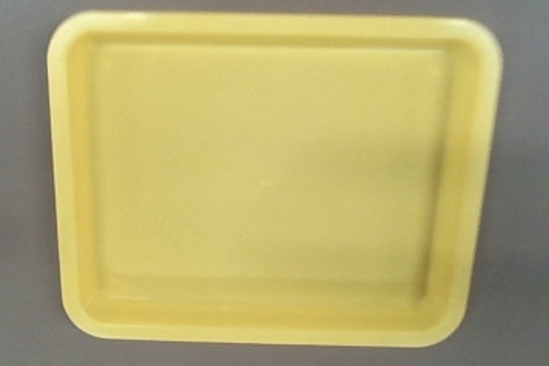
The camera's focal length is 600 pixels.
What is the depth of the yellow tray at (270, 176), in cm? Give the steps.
True size ≈ 33.4 cm
Edges: (55, 174), (483, 183)
Size in pixels = √((483 − 55)² + (183 − 174)²) = 428 px
Depth = focal length × true size ÷ size in pixels = 600 × 33.4 ÷ 428 = 46.8 cm
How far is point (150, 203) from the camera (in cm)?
49.6
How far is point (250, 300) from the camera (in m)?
0.518
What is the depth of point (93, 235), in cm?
50.4
